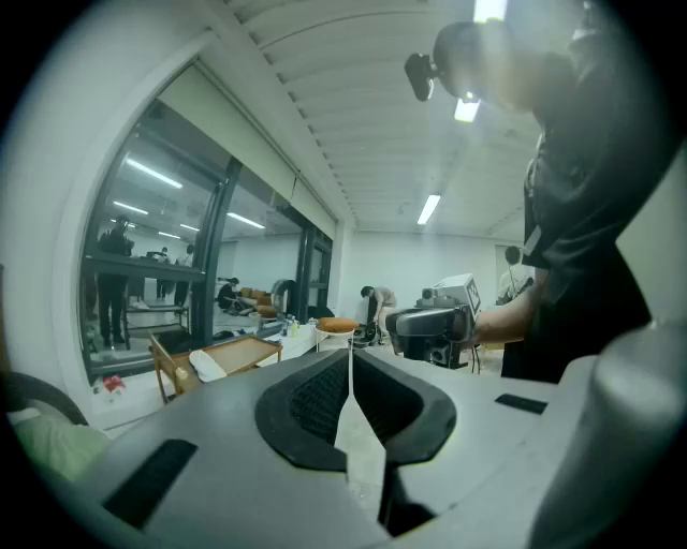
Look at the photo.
How far is the point at (284, 330) from where the picture was taken? I need it in meters.
1.94

Who's farther from the camera here, the point at (245, 357) or the point at (449, 238)?
point at (449, 238)

distance camera the point at (339, 310)
I need it in meters.
3.76

The point at (320, 237) or the point at (243, 299), farther from camera?
point at (320, 237)

Check: the point at (427, 246) nearer than 2 metres to camera? True or false?
false

What's the 3D distance the point at (339, 310) to the point at (284, 330)? I need it in meters.
1.93

